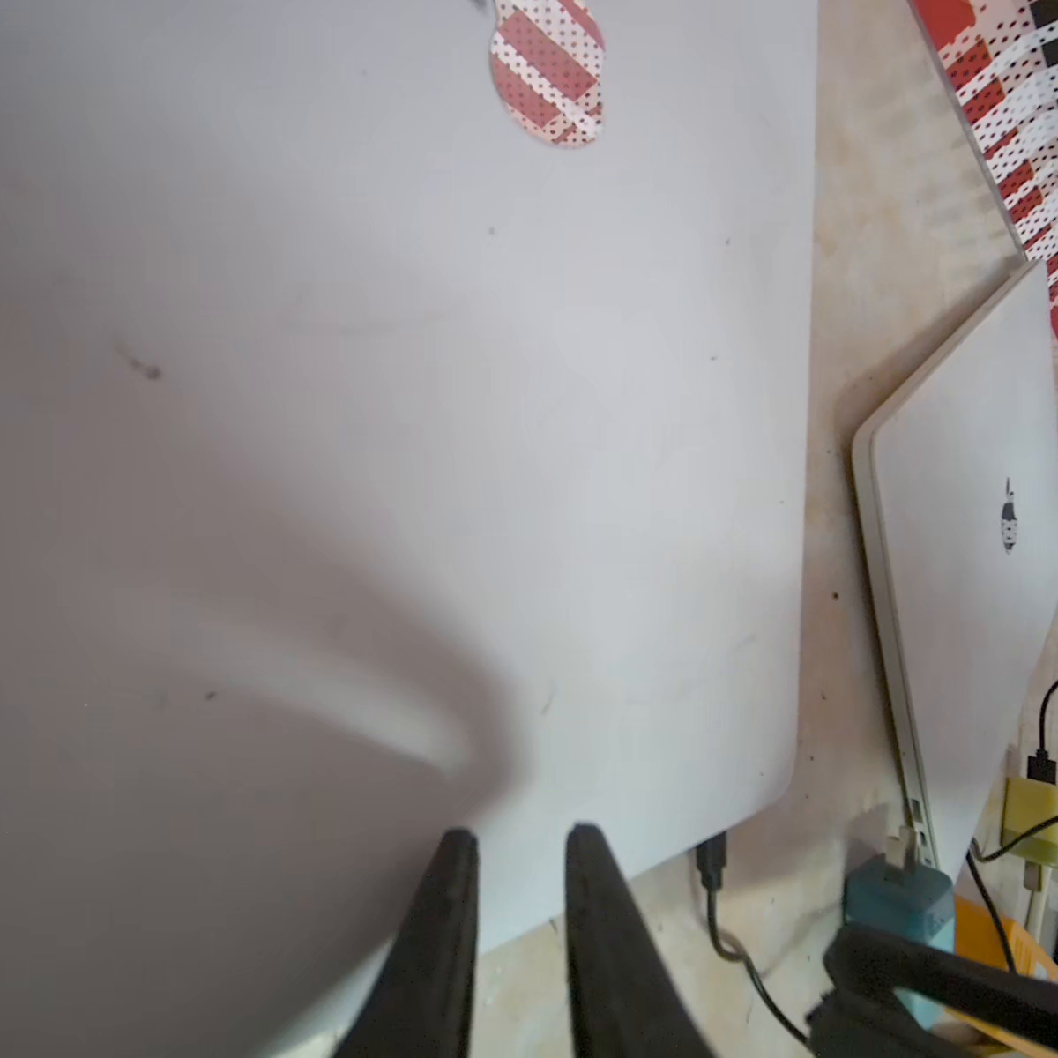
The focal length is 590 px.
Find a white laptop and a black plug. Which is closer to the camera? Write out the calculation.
White laptop: pixel (958, 450), depth ≈ 26.7 cm
Black plug: pixel (711, 853), depth ≈ 15.9 cm
Depths: 15.9 < 26.7
Closer to the camera: black plug
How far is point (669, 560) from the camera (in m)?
0.134
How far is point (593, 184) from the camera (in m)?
0.118
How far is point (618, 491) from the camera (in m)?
0.123
